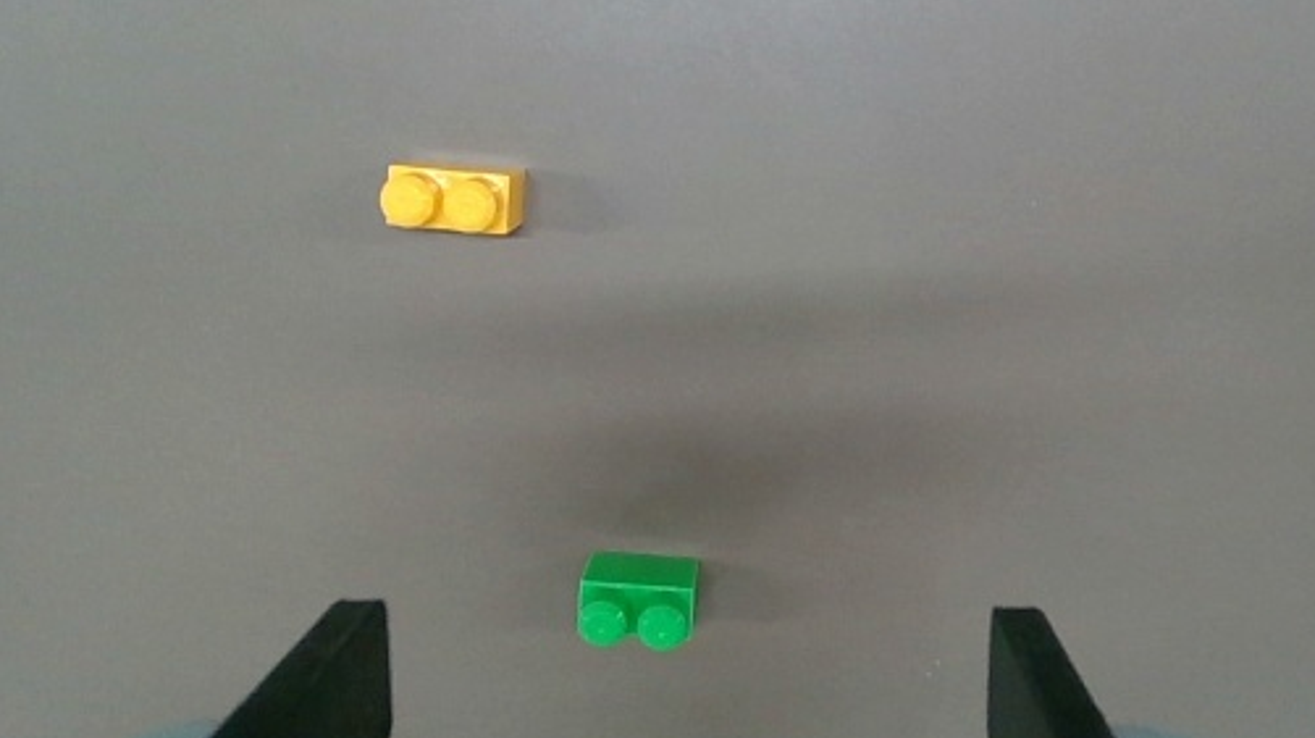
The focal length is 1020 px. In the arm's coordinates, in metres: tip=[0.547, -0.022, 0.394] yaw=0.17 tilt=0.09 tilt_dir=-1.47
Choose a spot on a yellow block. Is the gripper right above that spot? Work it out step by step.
Yellow block: pixel (426, 198)
Where the gripper would land: (745, 227)
Error right in the image ≈ -0.159 m
Error up in the image ≈ 0.024 m
Image right, in the arm's axes = (cos(yaw), sin(yaw)) = (cos(0.17), sin(0.17)) = (0.986, 0.169)
Image up, in the arm's axes = (-sin(yaw), cos(yaw)) = (-0.169, 0.986)
Move = error right · image right + error up · image up = -0.159 · (0.986, 0.169) + 0.024 · (-0.169, 0.986) = (-0.161, -0.003) m
Target = tip + move = (0.547, -0.022) + (-0.161, -0.003) = (0.386, -0.025) m
Length of the move = √((-0.161)² + (-0.003)²) = 0.161 m
Lined up (within 0.02 m)? 0.161 ≥ 0.02, so no
